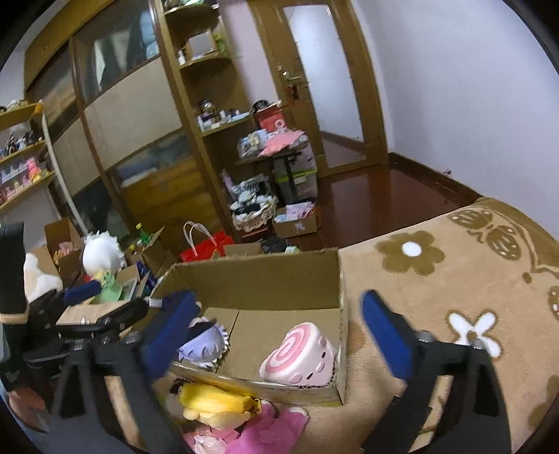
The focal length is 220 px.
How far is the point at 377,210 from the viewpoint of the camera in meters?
1.27

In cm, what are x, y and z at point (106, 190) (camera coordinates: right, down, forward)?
(-123.0, -29.2, 115.4)

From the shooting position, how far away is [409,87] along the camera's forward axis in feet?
3.69

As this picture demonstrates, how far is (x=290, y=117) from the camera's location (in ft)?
5.08

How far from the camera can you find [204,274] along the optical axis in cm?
28.5

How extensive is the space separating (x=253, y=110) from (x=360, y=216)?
0.97m

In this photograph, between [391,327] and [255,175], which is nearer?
[391,327]

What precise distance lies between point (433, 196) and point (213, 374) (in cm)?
159.9

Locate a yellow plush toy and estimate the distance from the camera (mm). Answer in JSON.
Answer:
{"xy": [213, 402], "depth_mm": 141}

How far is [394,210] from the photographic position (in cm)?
121.6

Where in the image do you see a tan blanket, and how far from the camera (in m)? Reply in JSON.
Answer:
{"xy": [437, 279], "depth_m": 0.243}

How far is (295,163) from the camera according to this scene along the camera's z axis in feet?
4.43

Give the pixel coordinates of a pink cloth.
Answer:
[266,433]

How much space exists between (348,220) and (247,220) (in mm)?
602

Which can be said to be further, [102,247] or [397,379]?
[102,247]

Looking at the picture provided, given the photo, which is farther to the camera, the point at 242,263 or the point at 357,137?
the point at 357,137

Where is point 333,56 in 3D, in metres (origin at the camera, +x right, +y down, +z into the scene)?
(0.458, -1.464, 1.307)

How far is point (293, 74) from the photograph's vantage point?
1.36m

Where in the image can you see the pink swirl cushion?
(300, 356)

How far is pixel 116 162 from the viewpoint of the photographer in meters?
0.99

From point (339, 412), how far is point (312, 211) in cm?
104.6
